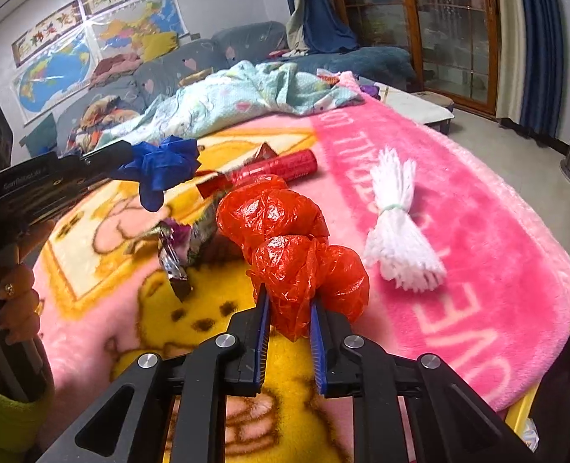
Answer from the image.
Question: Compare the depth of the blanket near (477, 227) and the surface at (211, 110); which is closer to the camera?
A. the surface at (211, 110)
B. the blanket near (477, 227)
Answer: B.

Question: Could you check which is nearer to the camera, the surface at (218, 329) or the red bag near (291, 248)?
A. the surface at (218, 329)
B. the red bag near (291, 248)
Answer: B.

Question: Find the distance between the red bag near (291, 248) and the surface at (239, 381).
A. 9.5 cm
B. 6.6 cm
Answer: B.

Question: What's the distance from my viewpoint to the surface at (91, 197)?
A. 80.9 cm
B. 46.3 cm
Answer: B.

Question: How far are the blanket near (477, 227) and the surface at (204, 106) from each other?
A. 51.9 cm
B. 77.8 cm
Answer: A.

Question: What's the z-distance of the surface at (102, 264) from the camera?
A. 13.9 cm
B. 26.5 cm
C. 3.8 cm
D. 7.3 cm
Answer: B.

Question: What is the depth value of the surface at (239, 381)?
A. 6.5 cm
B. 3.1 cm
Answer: A.

